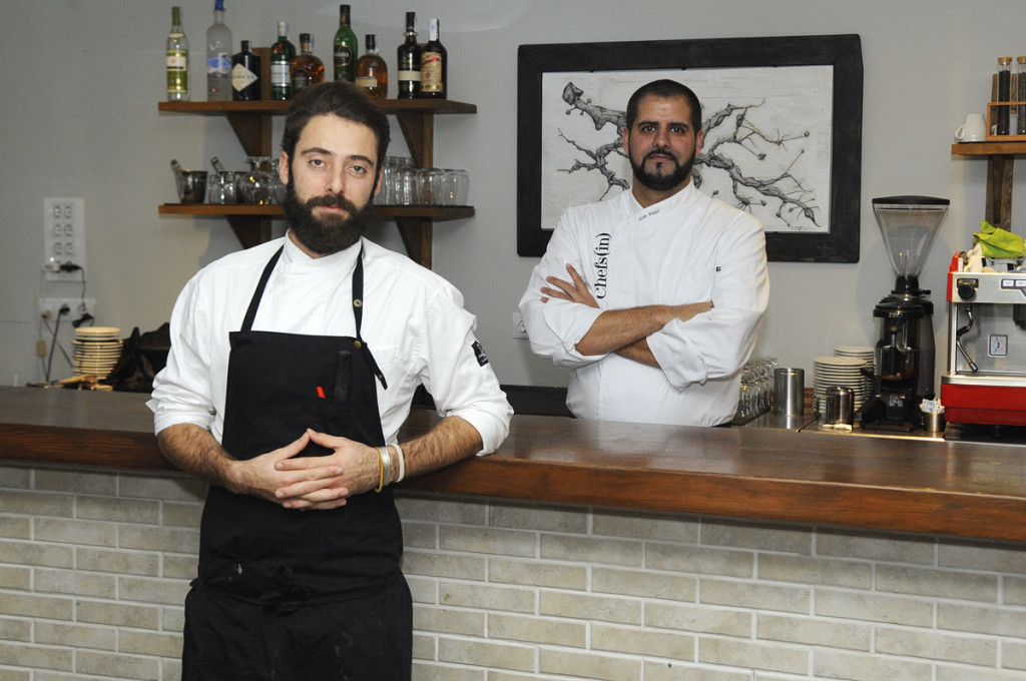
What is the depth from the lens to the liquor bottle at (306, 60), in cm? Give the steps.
Edge pixels: (302, 32), (308, 87)
Real size across the view ≈ 20.7 cm
Apparent size = √((308 − 302)² + (87 − 32)²) = 55 px
Focal length ≈ 1090 px
Distance from the camera = focal length × real size / apparent size = 1090 × 20.7 / 55 = 410.2 cm
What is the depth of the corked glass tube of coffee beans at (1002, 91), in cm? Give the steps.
Edge pixels: (1004, 56), (1003, 135)
Real size across the view ≈ 24.8 cm
Apparent size = √((1004 − 1003)² + (135 − 56)²) = 79 px
Distance from the camera = focal length × real size / apparent size = 1090 × 24.8 / 79 = 342.2 cm
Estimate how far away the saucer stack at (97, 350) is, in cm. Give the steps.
Edge pixels: (98, 326), (98, 380)
Real size across the view ≈ 21.3 cm
Apparent size = 380 − 326 = 54 px
Distance from the camera = focal length × real size / apparent size = 1090 × 21.3 / 54 = 429.9 cm
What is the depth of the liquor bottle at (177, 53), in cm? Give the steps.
Edge pixels: (177, 6), (177, 100)
Real size across the view ≈ 36.6 cm
Apparent size = 100 − 6 = 94 px
Distance from the camera = focal length × real size / apparent size = 1090 × 36.6 / 94 = 424.4 cm
